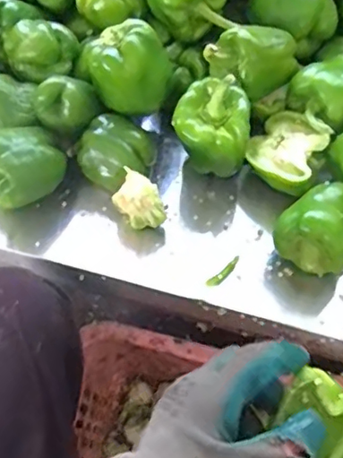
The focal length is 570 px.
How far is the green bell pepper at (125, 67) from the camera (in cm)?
61.0
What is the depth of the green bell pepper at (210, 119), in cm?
59.8
